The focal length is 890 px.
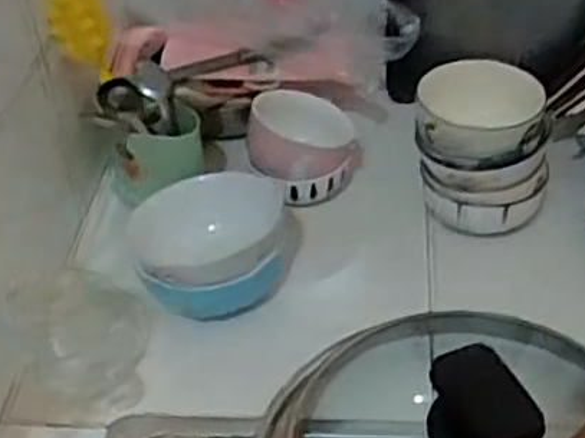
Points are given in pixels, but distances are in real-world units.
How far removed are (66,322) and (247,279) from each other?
15.7 centimetres

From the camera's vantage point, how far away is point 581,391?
78.7cm

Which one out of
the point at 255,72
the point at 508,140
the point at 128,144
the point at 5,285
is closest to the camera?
the point at 5,285

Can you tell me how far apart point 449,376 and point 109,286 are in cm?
31.1

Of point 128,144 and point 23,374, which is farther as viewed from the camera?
point 128,144

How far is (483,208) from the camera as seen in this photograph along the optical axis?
85.9cm

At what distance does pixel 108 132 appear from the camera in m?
0.870

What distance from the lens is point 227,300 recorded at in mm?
807

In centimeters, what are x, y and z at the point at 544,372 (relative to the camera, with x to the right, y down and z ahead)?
(22.7, 13.9, 79.5)

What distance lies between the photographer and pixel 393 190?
0.961 metres

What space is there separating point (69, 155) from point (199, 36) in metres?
0.239

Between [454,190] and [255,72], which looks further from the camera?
[255,72]

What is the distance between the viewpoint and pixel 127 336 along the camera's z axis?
2.505 feet

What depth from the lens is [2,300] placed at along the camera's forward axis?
722 millimetres

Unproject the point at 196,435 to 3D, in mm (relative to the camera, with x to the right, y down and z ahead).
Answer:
(-79, 178, 736)

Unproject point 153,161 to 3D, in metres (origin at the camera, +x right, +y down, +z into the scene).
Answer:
(-0.141, -0.058, 0.908)

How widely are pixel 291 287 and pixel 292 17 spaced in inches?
12.85

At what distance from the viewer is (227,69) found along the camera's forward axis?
100.0cm

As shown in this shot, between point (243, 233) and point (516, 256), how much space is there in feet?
1.085

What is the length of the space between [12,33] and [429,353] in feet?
1.728

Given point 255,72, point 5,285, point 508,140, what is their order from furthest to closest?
point 255,72
point 508,140
point 5,285

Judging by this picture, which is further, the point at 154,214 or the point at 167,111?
the point at 167,111

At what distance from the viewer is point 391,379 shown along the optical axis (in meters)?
0.829
